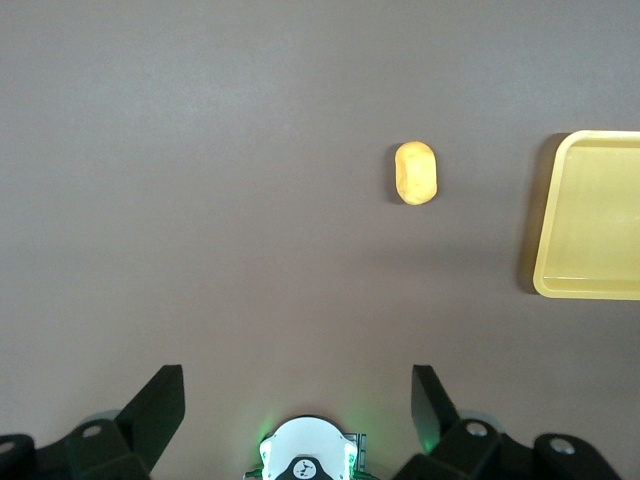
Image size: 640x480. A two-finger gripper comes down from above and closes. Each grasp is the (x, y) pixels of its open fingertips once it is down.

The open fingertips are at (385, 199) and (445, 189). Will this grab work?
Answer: Yes

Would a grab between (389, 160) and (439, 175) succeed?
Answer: Yes

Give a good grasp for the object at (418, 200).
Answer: [[388, 175], [438, 169]]

